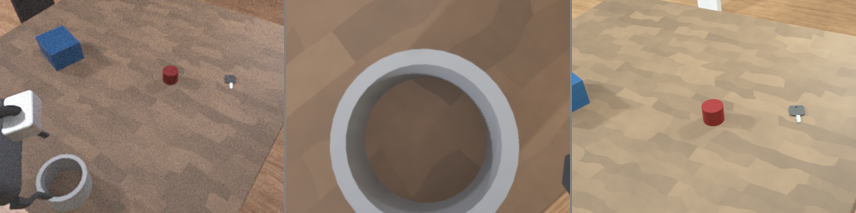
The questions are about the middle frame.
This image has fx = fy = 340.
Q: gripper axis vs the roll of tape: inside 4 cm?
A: no
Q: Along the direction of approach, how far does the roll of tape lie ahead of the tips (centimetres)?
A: 4.6 cm
